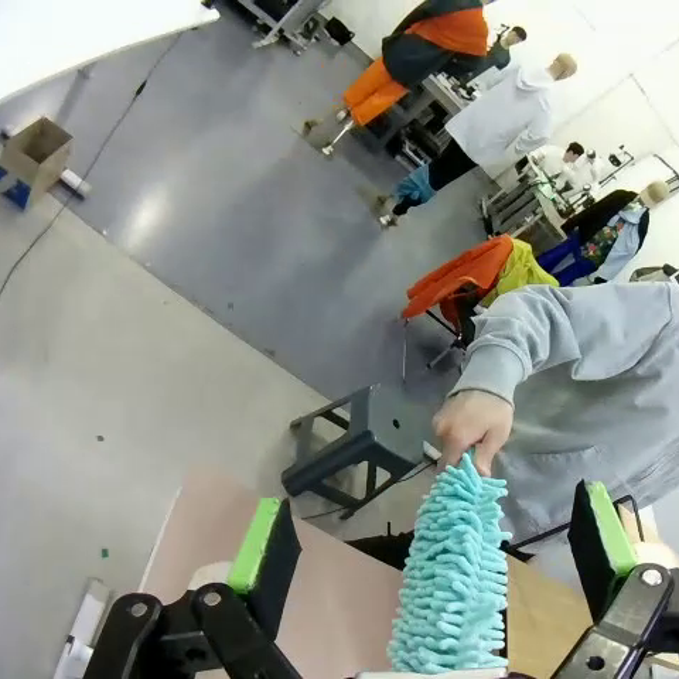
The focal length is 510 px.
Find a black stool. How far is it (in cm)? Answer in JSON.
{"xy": [384, 437], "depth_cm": 170.2}
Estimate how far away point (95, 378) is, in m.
1.446
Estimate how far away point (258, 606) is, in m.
0.103
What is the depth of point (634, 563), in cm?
9.5
